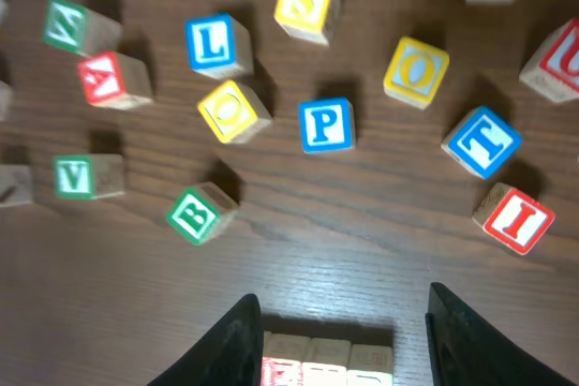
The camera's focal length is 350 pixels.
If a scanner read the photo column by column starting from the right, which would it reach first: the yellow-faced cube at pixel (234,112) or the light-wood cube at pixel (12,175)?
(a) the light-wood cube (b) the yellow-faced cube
(b)
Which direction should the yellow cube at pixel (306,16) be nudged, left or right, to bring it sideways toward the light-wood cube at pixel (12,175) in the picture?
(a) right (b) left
(b)
